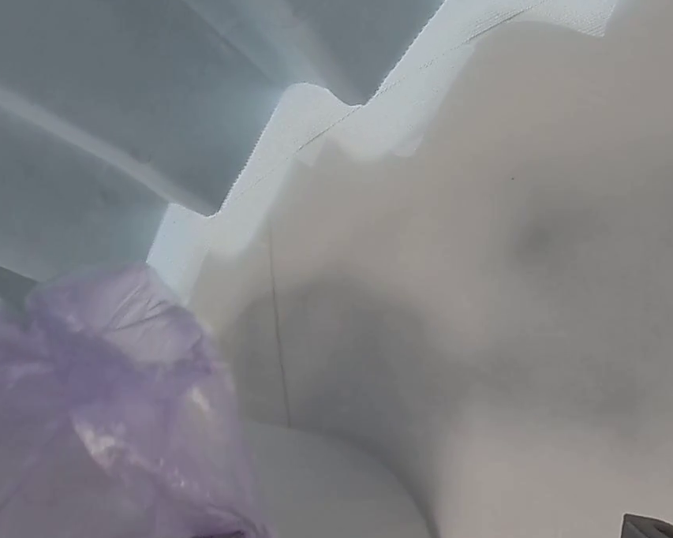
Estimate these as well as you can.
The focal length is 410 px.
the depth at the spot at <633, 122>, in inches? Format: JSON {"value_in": 8.7}
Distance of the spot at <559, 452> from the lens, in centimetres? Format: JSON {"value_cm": 17.6}
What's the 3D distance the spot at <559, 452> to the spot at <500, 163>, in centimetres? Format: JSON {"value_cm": 19.9}
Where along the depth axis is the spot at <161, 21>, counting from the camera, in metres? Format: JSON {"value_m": 0.330}
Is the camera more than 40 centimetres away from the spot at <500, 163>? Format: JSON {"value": false}
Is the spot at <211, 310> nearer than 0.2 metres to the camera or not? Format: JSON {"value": false}
